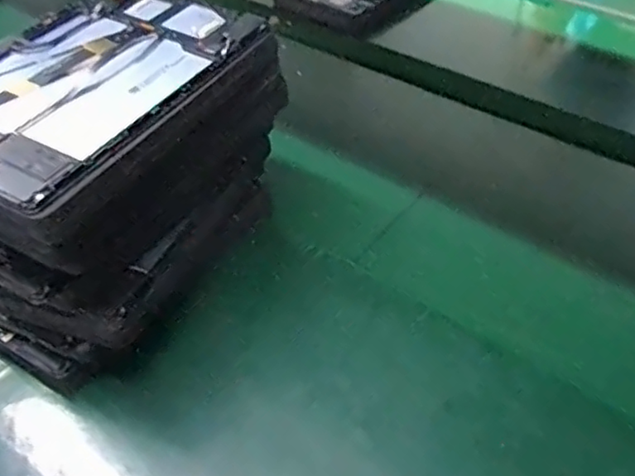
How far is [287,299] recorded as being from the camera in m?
0.496

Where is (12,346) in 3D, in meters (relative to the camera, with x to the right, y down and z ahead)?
(-0.224, 0.080, 0.466)

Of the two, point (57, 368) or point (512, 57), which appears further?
point (512, 57)

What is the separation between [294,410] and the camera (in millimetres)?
435

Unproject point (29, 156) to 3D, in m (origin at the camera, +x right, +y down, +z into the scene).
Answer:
(-0.168, -0.048, 0.372)

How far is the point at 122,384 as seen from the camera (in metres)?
0.449

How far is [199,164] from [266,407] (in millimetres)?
188

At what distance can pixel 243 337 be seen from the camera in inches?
18.61

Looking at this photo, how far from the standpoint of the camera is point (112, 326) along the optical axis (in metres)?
0.447

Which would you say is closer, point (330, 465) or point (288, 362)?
point (330, 465)

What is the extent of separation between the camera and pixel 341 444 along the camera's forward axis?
1.358 ft

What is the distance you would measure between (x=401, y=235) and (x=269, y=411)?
218 millimetres

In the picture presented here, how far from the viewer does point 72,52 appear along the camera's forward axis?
0.448 metres

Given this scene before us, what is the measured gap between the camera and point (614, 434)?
40.6 centimetres

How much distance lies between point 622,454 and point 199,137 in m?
0.369

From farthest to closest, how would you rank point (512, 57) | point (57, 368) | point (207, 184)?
1. point (512, 57)
2. point (207, 184)
3. point (57, 368)

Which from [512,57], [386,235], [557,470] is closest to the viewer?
[557,470]

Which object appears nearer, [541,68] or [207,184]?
[207,184]

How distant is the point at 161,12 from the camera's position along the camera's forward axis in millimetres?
500

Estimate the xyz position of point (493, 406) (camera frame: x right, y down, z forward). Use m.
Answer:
(0.126, 0.120, 0.420)

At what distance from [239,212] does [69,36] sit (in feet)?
0.620

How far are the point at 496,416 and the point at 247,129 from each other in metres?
0.303

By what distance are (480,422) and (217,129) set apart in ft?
0.951
